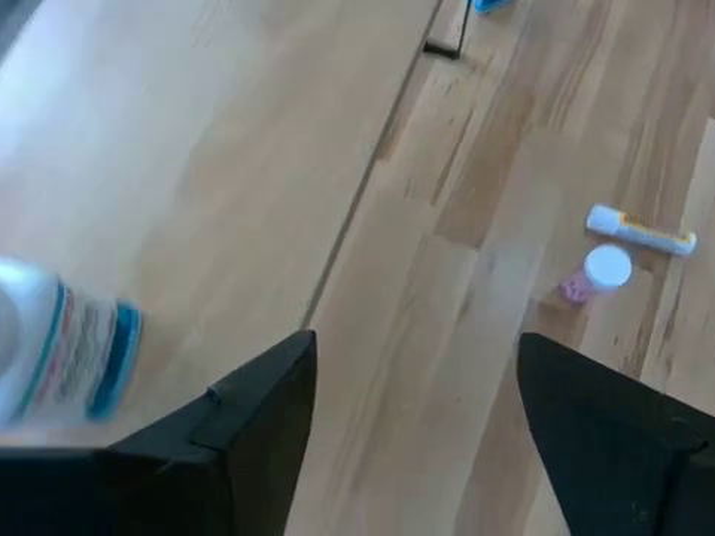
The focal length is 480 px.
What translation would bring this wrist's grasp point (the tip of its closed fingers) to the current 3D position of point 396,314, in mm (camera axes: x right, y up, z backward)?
(13, -14, -239)

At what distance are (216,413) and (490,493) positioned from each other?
0.293 metres

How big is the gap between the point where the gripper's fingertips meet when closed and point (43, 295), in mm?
119

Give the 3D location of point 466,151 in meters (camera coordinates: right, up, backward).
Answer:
(0.087, 0.093, -0.379)

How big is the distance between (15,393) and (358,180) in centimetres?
14.4

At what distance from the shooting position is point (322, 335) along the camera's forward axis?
1.142 feet

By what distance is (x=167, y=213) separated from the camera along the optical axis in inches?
8.61

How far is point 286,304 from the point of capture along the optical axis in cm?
20.3

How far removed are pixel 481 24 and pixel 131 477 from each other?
0.453 m

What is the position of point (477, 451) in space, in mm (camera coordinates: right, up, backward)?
(80, -123, -317)

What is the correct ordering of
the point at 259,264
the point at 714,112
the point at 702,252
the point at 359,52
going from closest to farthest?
the point at 259,264 → the point at 359,52 → the point at 702,252 → the point at 714,112

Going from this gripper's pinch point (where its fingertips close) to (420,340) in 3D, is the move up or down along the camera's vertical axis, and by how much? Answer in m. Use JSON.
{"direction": "down", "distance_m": 0.031}

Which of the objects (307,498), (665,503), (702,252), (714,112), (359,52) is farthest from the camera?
(714,112)

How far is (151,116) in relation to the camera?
23.4 centimetres

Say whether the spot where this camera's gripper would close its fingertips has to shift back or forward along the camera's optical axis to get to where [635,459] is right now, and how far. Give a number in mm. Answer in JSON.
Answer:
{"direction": "back", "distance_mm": 45}

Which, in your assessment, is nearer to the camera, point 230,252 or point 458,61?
point 230,252

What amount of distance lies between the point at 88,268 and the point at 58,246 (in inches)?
0.72

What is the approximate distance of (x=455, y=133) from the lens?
0.384m

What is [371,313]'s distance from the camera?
0.349 metres

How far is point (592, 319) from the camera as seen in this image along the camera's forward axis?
0.334 m

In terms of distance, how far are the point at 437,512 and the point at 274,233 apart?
21.8 centimetres

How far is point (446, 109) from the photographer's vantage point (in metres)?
0.391

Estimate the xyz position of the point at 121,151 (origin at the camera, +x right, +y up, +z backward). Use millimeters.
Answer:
(-110, 54, -230)

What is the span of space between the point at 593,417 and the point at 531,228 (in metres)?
0.303

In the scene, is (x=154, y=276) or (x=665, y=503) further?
(x=154, y=276)

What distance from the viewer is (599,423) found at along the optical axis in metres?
0.072

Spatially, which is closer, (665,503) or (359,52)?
(665,503)
